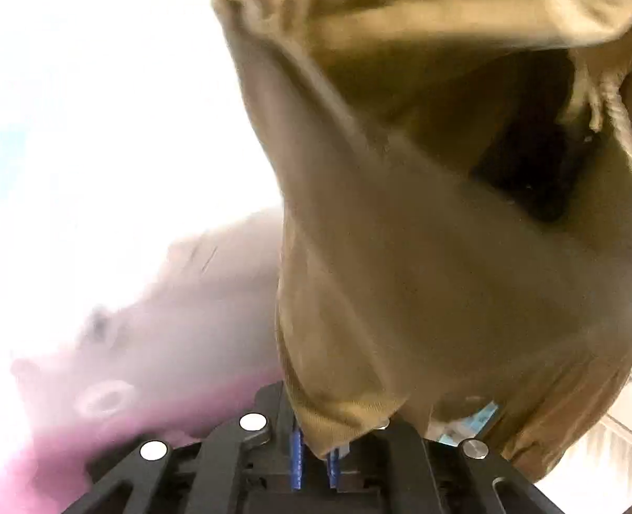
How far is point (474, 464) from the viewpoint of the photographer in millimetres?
58

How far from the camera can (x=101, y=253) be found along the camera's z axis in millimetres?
209

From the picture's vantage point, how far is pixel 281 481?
65 millimetres

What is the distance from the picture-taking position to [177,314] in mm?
280

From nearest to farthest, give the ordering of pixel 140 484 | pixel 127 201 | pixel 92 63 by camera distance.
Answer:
pixel 140 484, pixel 92 63, pixel 127 201

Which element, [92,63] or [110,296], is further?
[110,296]

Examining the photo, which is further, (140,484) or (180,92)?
(180,92)

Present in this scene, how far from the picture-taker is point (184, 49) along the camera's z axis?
18.8cm

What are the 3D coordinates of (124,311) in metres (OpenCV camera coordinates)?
(-0.165, 0.045, 0.241)

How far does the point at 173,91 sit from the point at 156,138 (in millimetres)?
37

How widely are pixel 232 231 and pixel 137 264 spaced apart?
0.089m

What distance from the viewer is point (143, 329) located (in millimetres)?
260

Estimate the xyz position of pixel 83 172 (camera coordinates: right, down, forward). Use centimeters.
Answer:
(-15.9, -6.1, 17.5)

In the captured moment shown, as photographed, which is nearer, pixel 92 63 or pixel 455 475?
pixel 455 475

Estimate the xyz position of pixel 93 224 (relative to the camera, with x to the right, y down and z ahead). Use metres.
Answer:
(-0.162, -0.027, 0.196)

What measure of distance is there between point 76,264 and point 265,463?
0.219 meters

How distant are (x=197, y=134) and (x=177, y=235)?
0.083 meters

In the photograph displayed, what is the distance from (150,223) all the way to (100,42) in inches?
5.76

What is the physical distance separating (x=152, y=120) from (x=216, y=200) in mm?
87

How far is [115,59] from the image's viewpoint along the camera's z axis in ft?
0.522

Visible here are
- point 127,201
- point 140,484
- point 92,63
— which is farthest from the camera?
point 127,201

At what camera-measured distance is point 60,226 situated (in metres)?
0.178

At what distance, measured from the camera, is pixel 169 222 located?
237 mm
